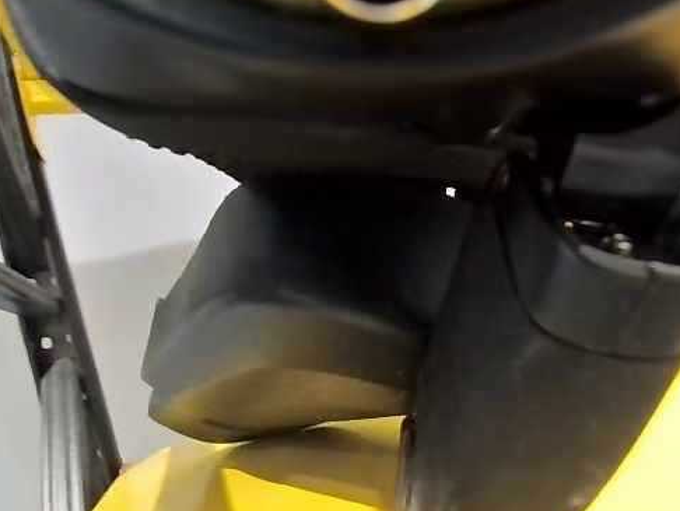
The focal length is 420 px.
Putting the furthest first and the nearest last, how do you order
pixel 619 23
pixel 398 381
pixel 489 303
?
1. pixel 398 381
2. pixel 489 303
3. pixel 619 23

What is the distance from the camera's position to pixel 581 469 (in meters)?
0.064

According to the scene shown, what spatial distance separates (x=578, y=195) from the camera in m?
0.054

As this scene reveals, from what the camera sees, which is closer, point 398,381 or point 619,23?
point 619,23

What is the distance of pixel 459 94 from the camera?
0.167 ft

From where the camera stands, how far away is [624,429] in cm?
5.9

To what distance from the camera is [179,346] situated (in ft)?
0.362

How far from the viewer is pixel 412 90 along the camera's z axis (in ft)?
0.168

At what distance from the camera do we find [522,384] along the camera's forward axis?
0.060m

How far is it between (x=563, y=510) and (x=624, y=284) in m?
0.047

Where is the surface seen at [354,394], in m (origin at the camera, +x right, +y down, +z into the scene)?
(0.003, 0.032, 0.098)

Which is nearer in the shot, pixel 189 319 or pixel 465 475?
pixel 465 475

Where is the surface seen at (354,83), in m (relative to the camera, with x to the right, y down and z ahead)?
(0.002, -0.020, 0.051)

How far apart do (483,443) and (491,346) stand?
0.059 feet

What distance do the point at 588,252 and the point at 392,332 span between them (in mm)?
41

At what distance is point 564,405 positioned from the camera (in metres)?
0.060

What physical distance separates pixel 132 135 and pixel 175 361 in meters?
0.067

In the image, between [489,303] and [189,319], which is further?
[189,319]

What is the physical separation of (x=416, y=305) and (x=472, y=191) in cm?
2.4

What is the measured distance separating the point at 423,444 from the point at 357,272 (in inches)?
1.40

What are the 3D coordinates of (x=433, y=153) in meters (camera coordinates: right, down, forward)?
(0.014, -0.015, 0.062)

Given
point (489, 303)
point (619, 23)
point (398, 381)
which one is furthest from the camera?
point (398, 381)

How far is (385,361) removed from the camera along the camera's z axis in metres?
0.085
